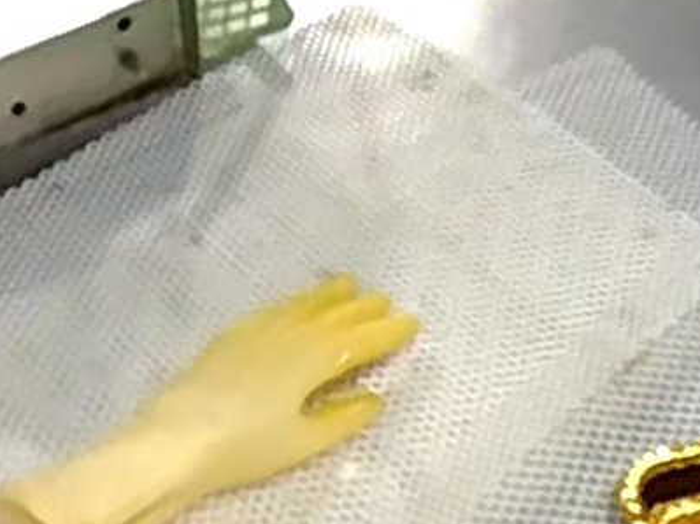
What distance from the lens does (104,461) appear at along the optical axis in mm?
610

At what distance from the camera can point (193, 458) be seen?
0.625 metres

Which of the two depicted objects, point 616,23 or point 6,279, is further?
point 616,23

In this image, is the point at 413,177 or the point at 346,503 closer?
the point at 346,503

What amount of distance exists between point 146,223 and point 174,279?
5.0cm

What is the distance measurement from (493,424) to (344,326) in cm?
9.6

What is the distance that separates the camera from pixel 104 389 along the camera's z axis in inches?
27.72

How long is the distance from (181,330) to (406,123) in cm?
21.1

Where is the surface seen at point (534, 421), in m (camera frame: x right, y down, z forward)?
(0.099, 0.086, 0.688)

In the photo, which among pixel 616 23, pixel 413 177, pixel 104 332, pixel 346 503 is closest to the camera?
pixel 346 503

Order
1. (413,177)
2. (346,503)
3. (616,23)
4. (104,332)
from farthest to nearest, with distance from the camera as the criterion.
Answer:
1. (616,23)
2. (413,177)
3. (104,332)
4. (346,503)

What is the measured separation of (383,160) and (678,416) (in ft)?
0.801

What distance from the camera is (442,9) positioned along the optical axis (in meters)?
0.938

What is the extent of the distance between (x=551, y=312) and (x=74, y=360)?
0.271 metres

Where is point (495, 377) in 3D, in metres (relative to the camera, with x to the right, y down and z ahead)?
(0.081, 0.064, 0.709)

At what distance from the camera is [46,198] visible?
0.791 metres

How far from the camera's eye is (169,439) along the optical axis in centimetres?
61.9

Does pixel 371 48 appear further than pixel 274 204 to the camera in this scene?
Yes

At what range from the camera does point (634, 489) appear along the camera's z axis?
25.51 inches

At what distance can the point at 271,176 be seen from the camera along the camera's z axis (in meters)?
0.803

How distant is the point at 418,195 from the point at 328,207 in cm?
5.7

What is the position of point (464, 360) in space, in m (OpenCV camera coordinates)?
(0.064, 0.055, 0.717)

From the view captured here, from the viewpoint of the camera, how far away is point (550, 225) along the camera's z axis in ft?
2.562
